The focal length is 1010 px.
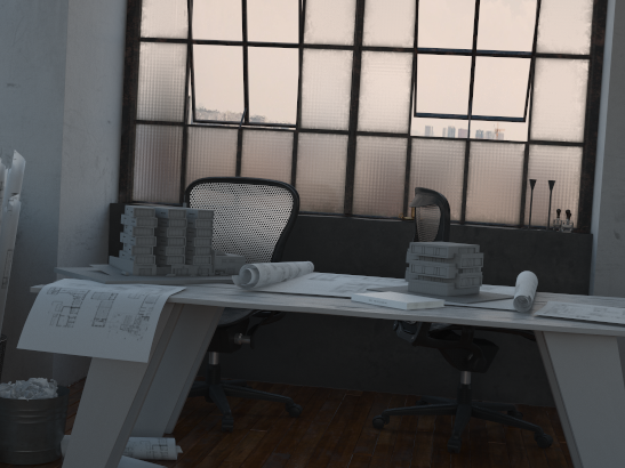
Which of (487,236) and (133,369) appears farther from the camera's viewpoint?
(487,236)

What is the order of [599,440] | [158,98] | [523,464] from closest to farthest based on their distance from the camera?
1. [599,440]
2. [523,464]
3. [158,98]

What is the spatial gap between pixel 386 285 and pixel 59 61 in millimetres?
1988

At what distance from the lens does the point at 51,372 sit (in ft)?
15.8

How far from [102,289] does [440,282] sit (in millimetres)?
1169

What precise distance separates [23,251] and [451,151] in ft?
7.34

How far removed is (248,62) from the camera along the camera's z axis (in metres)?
5.52

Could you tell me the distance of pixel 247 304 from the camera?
312 centimetres

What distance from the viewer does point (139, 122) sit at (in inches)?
219

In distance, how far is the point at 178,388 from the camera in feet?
13.2

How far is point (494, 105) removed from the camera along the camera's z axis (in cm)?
555

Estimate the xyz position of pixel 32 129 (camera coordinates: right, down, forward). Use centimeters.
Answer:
(-132, -49, 478)

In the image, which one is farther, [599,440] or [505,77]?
[505,77]

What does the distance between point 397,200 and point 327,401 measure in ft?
3.76

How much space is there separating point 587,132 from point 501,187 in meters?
0.52

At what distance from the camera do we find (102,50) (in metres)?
5.20

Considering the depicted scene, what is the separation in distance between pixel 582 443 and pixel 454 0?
8.94 ft

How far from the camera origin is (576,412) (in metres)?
3.05

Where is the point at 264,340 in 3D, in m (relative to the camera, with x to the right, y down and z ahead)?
(-0.25, 0.57, 5.37)

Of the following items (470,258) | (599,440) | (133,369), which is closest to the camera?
(599,440)

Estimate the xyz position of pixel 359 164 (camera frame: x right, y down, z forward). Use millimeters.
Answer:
(251, -369, 5420)

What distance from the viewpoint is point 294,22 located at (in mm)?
5395

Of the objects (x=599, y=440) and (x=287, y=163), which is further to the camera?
(x=287, y=163)
